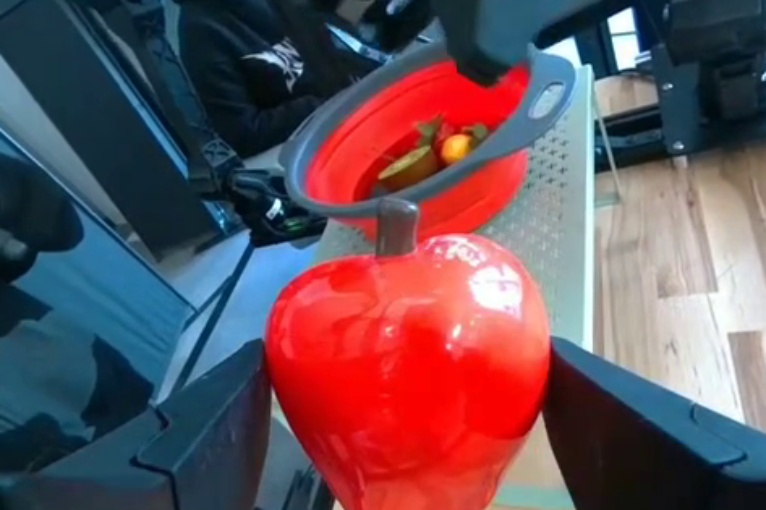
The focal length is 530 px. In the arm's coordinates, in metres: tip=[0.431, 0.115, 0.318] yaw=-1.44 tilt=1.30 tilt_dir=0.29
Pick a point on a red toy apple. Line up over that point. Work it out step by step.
Red toy apple: pixel (408, 342)
Going straight down, the gripper lands at: (413, 357)
Error right in the picture ≈ 0.008 m
Error up in the picture ≈ -0.015 m, after correcting for the viewing angle (in raw pixels, the point is above the landing spot)
Picture right, in the arm's axes = (cos(yaw), sin(yaw)) = (cos(-1.44), sin(-1.44)) = (0.130, -0.991)
Picture up, in the arm's axes = (-sin(yaw), cos(yaw)) = (0.991, 0.130)
Move = error right × picture right + error up × picture up = 0.008 × (0.130, -0.991) + (-0.015) × (0.991, 0.130) = (-0.014, -0.010) m
Goal = tip + move = (0.431, 0.115) + (-0.014, -0.010) = (0.417, 0.105) m
Length of the move = √((-0.014)² + (-0.010)²) = 0.017 m
Lined up before the move (within 0.02 m)? 0.017 < 0.02, so yes
